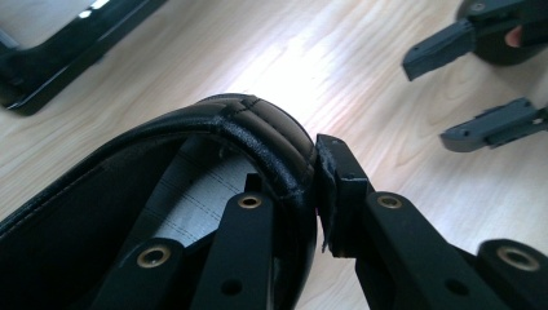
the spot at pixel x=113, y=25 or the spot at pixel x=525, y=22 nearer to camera The spot at pixel x=525, y=22
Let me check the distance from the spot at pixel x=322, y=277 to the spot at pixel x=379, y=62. 176 millimetres
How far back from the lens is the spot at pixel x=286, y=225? 82 millimetres
